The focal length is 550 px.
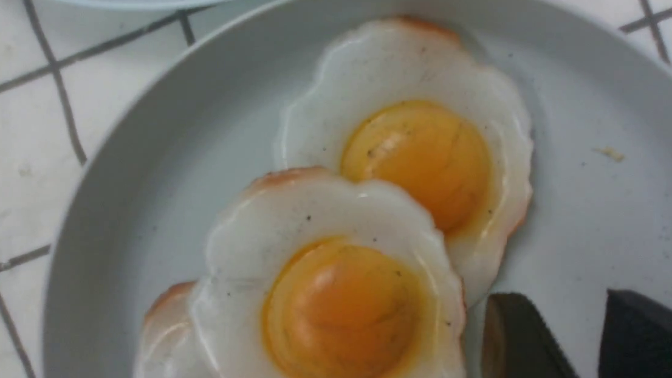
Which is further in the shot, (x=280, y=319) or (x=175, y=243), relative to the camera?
(x=175, y=243)

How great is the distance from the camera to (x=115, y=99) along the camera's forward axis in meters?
0.156

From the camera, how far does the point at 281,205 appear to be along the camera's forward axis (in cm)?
13.4

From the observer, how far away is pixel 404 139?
141 mm

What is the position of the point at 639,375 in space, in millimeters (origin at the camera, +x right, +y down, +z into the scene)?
(57, 35, 102)

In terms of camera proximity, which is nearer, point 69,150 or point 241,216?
point 241,216

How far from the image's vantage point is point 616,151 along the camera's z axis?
0.148m

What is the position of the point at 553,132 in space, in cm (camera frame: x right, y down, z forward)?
(5.9, -1.5, 14.9)

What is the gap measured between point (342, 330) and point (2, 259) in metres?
0.101

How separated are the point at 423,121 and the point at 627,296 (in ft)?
0.204

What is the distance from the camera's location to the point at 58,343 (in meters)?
0.143

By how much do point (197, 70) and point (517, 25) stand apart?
0.265 feet

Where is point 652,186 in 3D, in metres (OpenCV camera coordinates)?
(0.085, -0.001, 0.147)

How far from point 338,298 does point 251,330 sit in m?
0.025

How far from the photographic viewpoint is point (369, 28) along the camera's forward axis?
0.461 ft

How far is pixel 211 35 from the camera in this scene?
135 mm

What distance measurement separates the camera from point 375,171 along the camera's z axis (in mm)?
141

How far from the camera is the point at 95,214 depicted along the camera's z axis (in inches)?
5.69

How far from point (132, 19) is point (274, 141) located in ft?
0.174

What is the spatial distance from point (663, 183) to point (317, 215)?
0.305 feet
